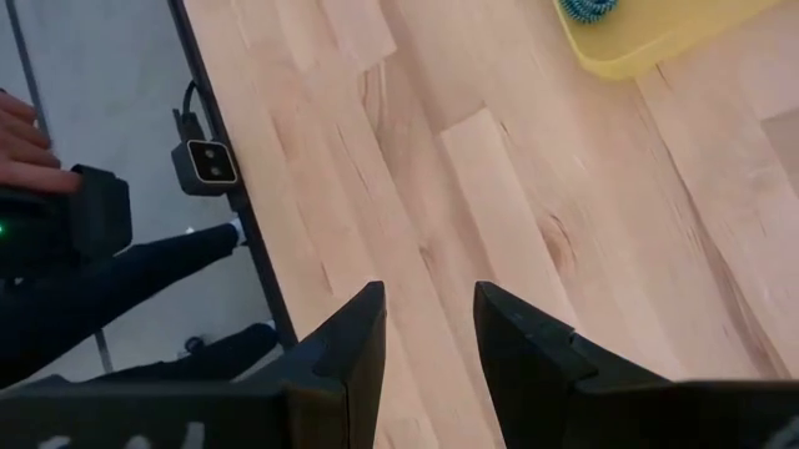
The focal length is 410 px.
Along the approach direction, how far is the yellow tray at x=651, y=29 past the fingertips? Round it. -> 19 centimeters
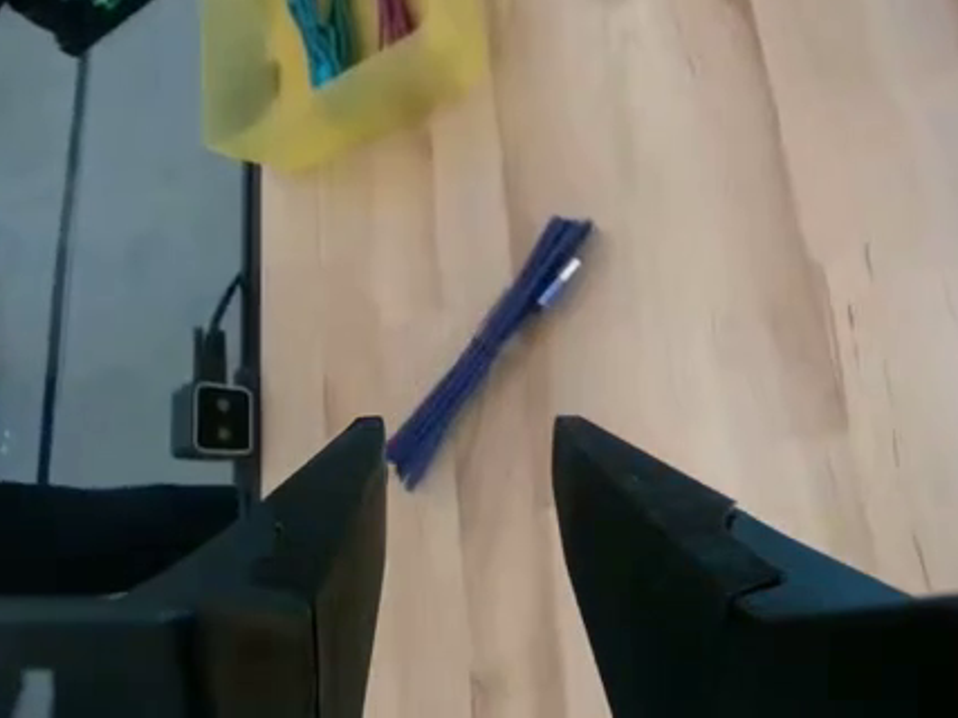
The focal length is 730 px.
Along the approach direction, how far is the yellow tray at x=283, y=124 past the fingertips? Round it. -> 37 centimeters
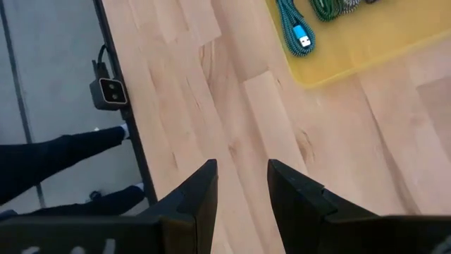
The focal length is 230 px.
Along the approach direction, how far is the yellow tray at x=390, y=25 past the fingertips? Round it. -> 19 centimeters
